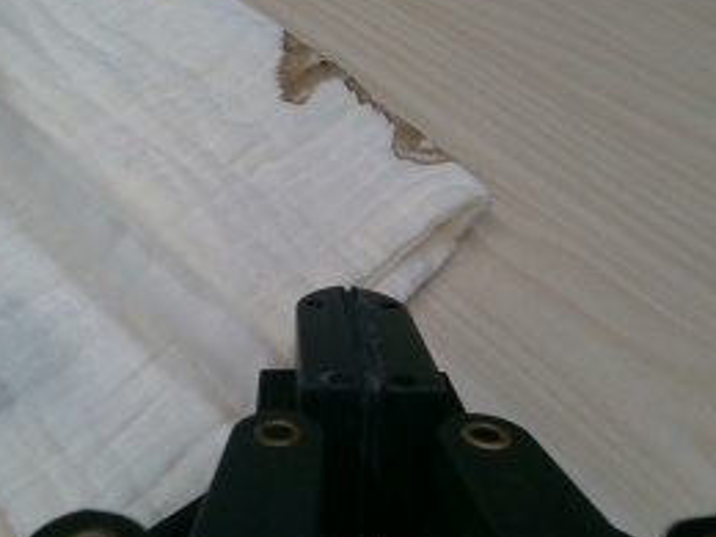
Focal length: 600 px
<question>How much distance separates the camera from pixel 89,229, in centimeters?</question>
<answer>17.8 cm</answer>
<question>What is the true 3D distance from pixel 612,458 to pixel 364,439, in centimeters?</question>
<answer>11.6 cm</answer>
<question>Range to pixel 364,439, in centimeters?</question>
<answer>7.7 cm</answer>
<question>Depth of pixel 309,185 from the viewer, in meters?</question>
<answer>0.200 m</answer>
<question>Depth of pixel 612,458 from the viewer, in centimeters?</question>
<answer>16.7 cm</answer>
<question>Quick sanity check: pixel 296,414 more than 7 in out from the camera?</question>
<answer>nope</answer>
